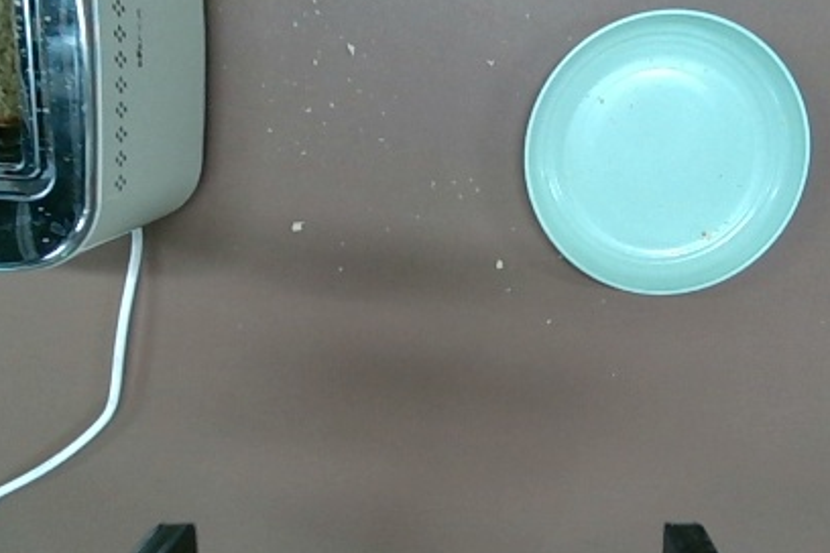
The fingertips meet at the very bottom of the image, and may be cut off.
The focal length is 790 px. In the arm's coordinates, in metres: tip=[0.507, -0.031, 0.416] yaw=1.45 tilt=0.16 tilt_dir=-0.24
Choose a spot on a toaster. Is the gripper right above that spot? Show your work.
Toaster: pixel (102, 153)
Going straight down, the gripper lands at: (478, 188)
Gap right in the picture ≈ -0.189 m
Gap up in the picture ≈ 0.051 m
Picture right, in the arm's axes = (cos(yaw), sin(yaw)) = (cos(1.45), sin(1.45)) = (0.121, 0.993)
Picture up, in the arm's axes = (-sin(yaw), cos(yaw)) = (-0.993, 0.121)
Move = gap right × picture right + gap up × picture up = -0.189 × (0.121, 0.993) + 0.051 × (-0.993, 0.121) = (-0.074, -0.182) m
New position = tip + move = (0.507, -0.031) + (-0.074, -0.182) = (0.433, -0.213) m
Distance to move = √((-0.074)² + (-0.182)²) = 0.196 m
Lined up (within 0.02 m)? 0.196 ≥ 0.02, so no
